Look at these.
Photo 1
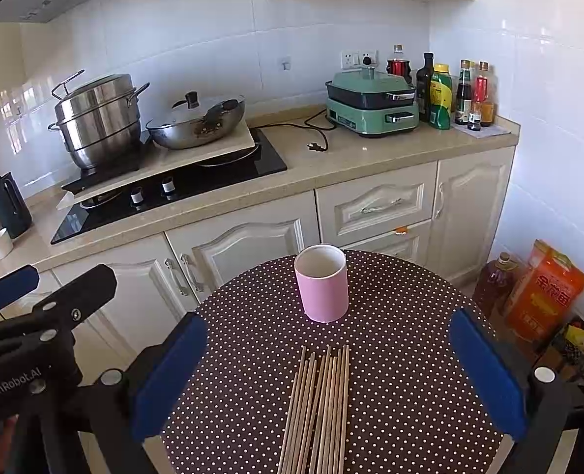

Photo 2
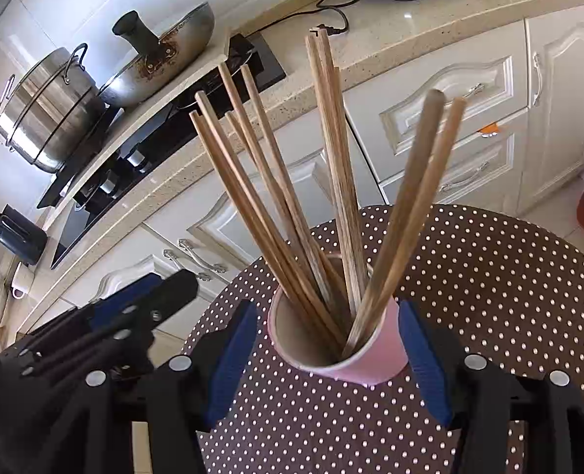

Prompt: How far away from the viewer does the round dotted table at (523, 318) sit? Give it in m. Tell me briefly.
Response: The camera is 0.197 metres from the round dotted table at (523, 318).

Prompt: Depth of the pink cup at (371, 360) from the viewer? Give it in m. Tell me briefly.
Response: 0.172 metres, roughly.

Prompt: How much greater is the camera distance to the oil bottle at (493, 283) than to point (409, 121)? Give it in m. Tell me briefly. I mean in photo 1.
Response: Just about 0.169 metres.

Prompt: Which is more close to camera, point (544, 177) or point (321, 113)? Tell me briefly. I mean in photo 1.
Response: Point (544, 177) is closest.

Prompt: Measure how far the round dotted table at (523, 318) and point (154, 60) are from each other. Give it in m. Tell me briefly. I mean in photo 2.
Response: Roughly 0.635 metres in a straight line.

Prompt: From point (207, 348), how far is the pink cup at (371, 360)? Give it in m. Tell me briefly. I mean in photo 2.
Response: Approximately 0.118 metres.

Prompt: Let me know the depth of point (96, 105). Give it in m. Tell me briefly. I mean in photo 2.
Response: 0.586 metres, roughly.

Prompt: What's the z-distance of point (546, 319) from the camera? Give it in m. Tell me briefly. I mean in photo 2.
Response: The camera is 0.183 metres from point (546, 319).

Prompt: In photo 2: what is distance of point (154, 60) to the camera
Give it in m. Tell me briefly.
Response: The depth is 0.434 metres.

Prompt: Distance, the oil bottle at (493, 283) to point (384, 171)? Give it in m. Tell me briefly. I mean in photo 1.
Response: ~0.724 metres

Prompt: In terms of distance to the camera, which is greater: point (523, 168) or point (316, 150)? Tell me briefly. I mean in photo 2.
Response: Point (523, 168) is further away.

